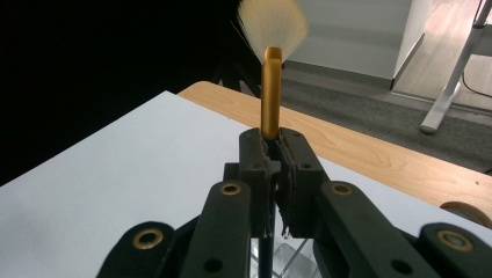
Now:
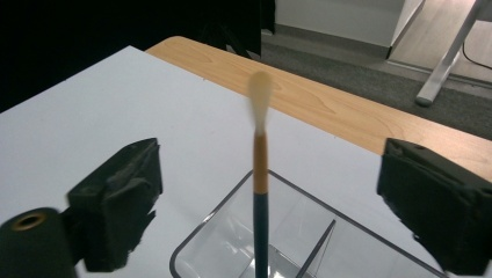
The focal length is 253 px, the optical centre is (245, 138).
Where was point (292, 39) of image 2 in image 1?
[301, 74]
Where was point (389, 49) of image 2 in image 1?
[392, 81]
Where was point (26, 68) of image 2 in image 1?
[71, 107]
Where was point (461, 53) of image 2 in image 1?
[461, 84]
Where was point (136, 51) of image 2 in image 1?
[171, 95]
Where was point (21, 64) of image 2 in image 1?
[68, 103]
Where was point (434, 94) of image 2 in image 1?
[438, 122]
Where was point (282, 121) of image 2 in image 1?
hidden
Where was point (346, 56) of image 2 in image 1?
[351, 88]
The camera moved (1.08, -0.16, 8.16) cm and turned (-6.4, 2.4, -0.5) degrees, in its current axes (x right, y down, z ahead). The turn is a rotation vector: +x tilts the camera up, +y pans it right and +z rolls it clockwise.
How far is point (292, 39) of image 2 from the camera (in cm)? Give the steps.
Same point in image 1: (301, 74)
Lens distortion: small
Without the rotation = (301, 74) rotated by (6.4, -2.4, 0.5) degrees = (292, 44)
Shift in y = 44 - 39 = 5 px, too small to triangulate
Depth by eye ~ 171.5 cm
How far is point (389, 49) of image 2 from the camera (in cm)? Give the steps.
Same point in image 1: (392, 81)
Lens distortion: small
Without the rotation = (392, 81) rotated by (6.4, -2.4, 0.5) degrees = (383, 53)
Shift in x = 383 - 389 = -6 px, too small to triangulate
Depth by eye ~ 141.1 cm
